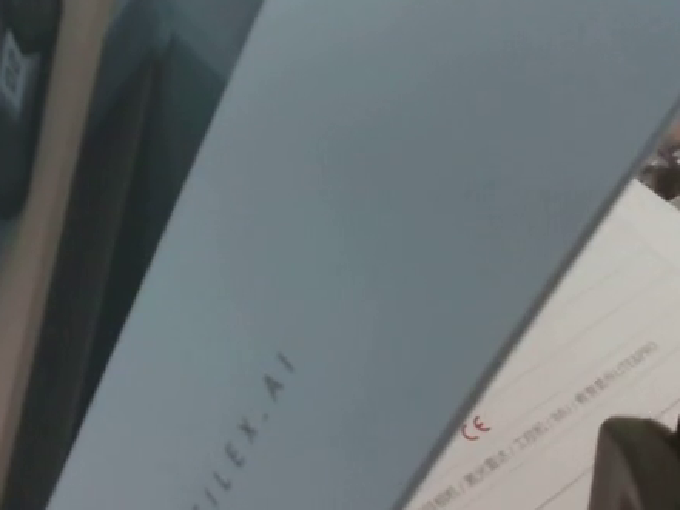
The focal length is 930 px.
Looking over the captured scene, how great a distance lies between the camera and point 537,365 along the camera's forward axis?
240 mm

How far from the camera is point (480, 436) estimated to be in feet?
0.744

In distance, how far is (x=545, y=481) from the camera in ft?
0.720

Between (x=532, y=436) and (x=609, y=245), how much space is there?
2.62 inches

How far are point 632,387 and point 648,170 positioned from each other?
76 millimetres

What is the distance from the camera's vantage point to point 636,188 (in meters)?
0.277

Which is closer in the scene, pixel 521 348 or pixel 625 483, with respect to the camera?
pixel 625 483

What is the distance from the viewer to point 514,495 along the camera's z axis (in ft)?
0.714

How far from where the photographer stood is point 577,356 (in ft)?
0.792

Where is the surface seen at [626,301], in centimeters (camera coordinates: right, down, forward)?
(7.6, 1.2, 25.2)

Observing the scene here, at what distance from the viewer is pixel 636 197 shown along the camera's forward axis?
275mm

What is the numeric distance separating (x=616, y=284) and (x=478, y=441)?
6.3cm

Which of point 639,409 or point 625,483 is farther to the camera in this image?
point 639,409

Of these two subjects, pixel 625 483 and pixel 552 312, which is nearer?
pixel 625 483

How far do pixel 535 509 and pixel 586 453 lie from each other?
20 millimetres

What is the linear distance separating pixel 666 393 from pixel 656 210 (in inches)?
2.43

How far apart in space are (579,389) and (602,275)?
0.038 meters

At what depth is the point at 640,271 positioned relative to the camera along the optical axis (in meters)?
0.259

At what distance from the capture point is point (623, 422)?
0.110m

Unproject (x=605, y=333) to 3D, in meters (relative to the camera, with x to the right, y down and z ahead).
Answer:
(0.068, 0.020, 0.246)

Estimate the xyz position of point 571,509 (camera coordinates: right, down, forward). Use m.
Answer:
(0.052, 0.058, 0.216)
